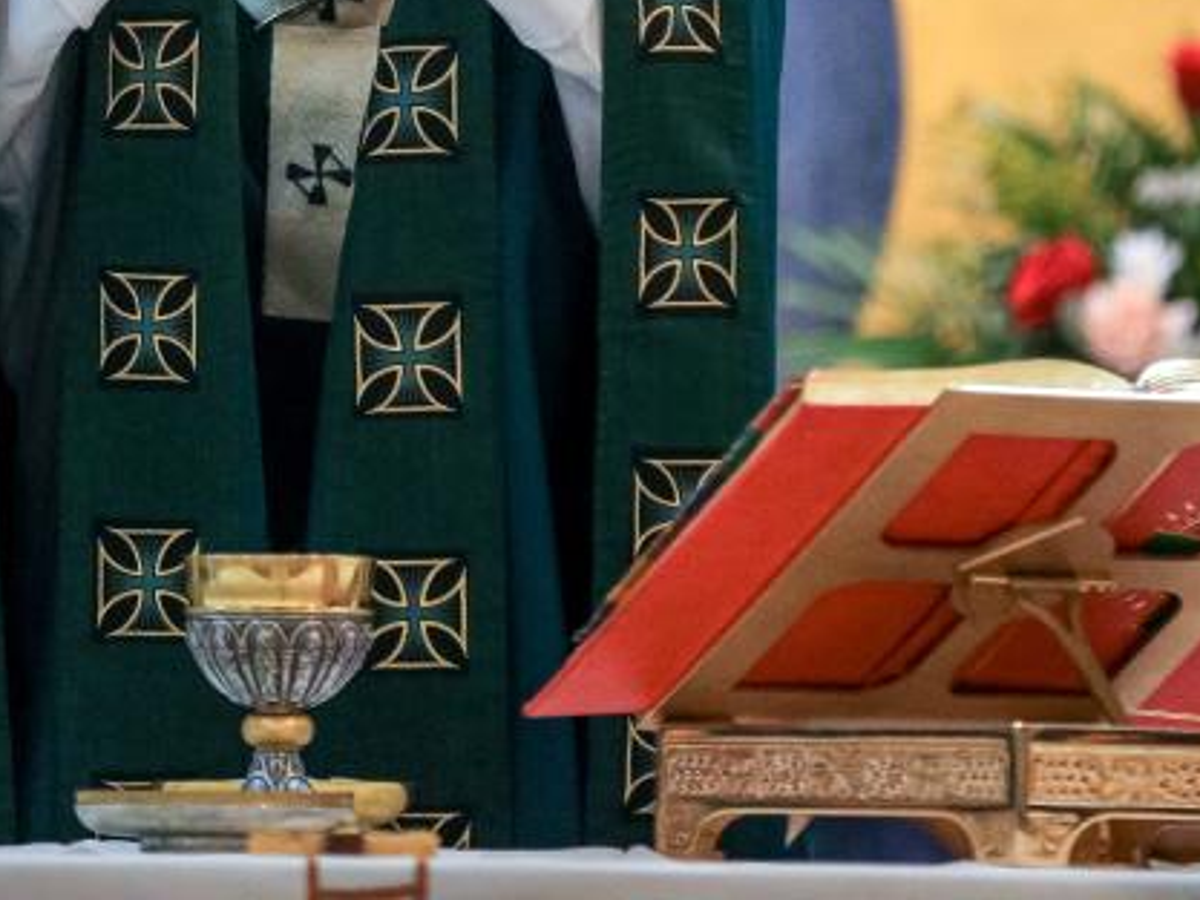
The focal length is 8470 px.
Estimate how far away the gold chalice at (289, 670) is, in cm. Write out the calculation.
Opposite edges: (280, 553), (280, 793)
True size ≈ 15.8 cm
Size in pixels = 793 - 553 = 240 px
Distance from the camera = focal length · true size / size in pixels = 8470 · 15.8 / 240 = 557.6 cm
